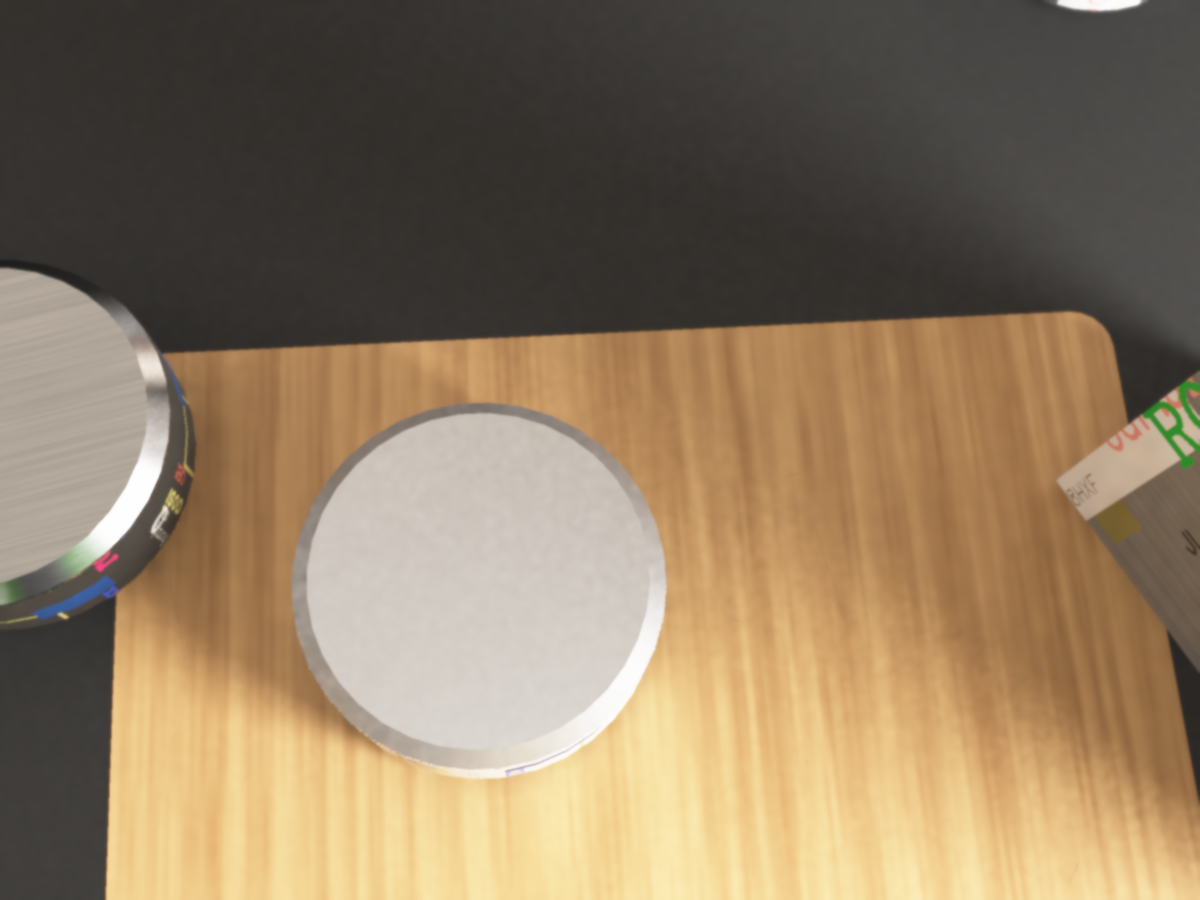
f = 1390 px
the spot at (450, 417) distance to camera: 324 millimeters
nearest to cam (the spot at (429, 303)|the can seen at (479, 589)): The can seen at (479, 589)
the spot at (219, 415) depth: 358 millimeters
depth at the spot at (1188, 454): 303 millimeters
